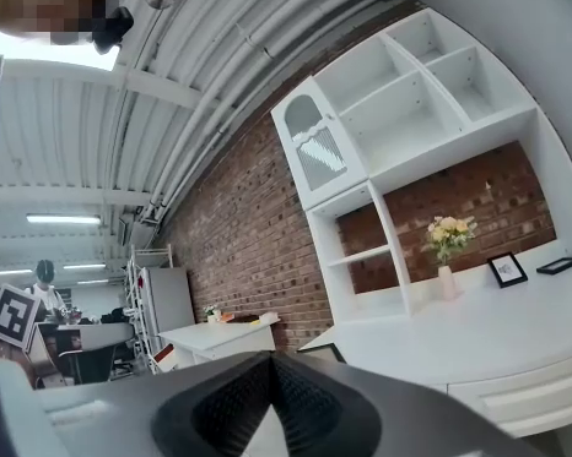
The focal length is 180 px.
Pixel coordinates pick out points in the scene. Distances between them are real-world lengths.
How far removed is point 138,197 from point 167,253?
1.017m

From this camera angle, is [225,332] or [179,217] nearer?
[225,332]

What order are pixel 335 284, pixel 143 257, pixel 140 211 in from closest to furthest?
pixel 335 284 → pixel 143 257 → pixel 140 211

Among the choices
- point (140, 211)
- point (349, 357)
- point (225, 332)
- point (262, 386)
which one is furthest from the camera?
point (140, 211)

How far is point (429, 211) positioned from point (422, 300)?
15.60 inches

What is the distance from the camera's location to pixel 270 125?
1445 millimetres

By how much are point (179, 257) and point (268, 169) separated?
195.4 cm

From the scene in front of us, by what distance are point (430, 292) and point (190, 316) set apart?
92.86 inches

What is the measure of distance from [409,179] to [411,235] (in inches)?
10.08

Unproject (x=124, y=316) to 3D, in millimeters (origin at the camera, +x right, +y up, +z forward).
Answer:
(-2530, -1301, 2075)

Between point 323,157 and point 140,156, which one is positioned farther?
point 140,156

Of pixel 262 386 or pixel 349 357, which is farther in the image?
pixel 349 357

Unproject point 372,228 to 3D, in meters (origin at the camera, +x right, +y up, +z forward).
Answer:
(0.434, 0.008, 0.900)

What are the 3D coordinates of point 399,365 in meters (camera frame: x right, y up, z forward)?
(0.232, -0.260, 0.276)

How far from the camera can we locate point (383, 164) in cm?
82.0

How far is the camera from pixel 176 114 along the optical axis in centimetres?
166.2

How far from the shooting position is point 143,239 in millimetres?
3255

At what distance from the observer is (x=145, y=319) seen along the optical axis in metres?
1.823

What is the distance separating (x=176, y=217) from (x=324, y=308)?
2585mm

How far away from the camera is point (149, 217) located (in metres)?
2.557

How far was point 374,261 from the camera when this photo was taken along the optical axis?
881mm

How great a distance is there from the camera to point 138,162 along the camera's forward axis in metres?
1.984

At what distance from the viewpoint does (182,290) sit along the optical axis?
2.012 meters
